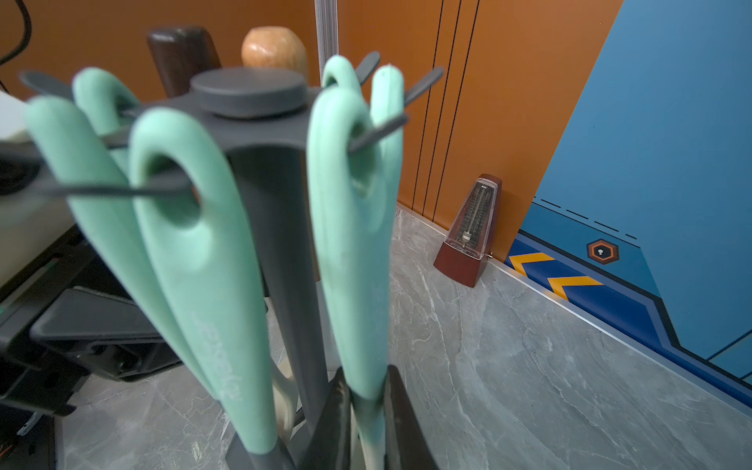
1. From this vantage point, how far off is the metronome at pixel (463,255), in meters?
0.520
